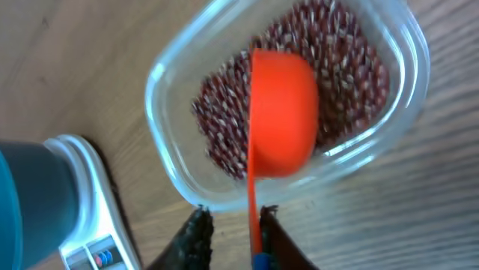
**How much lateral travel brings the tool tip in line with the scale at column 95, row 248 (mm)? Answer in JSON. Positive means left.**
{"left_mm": 192}

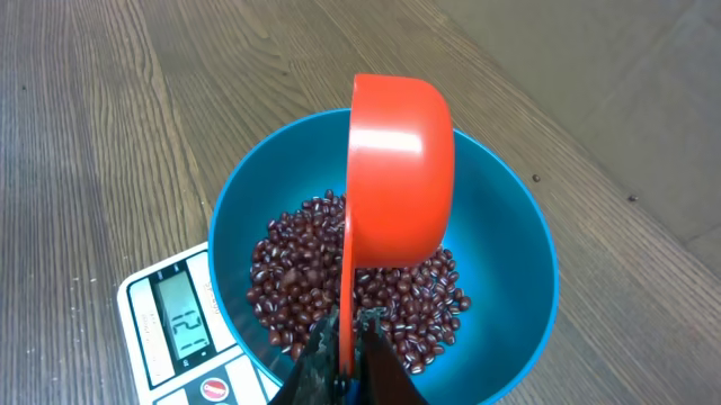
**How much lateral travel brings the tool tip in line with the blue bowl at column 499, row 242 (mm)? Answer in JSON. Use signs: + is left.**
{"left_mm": -82}

